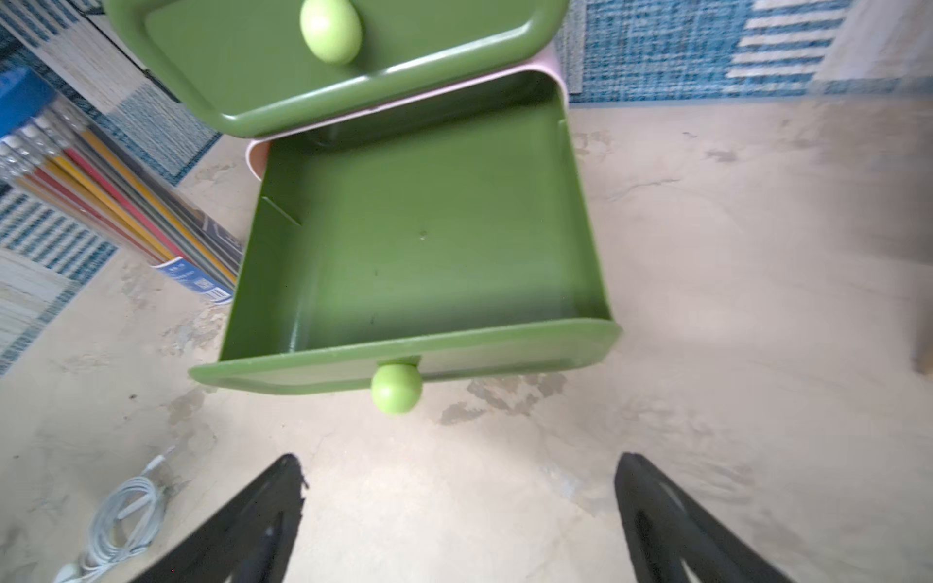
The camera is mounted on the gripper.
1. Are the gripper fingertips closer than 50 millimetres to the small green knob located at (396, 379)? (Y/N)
N.
